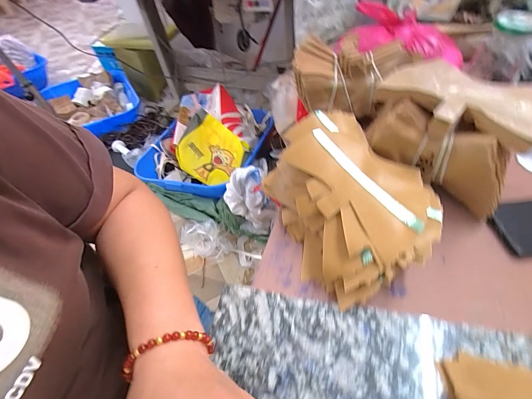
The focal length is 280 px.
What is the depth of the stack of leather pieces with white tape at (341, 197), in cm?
31.3
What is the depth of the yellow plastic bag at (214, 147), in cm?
122.4
